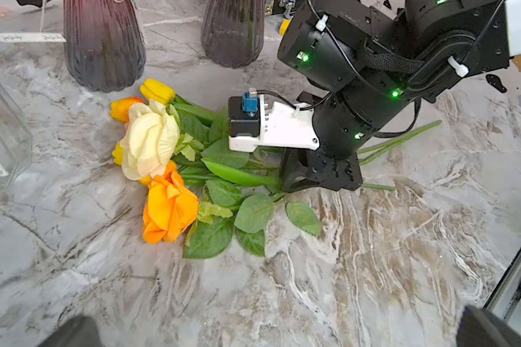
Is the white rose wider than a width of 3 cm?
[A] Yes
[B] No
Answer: A
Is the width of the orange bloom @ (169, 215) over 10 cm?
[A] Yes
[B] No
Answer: B
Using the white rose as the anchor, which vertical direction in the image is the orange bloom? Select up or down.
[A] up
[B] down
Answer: B
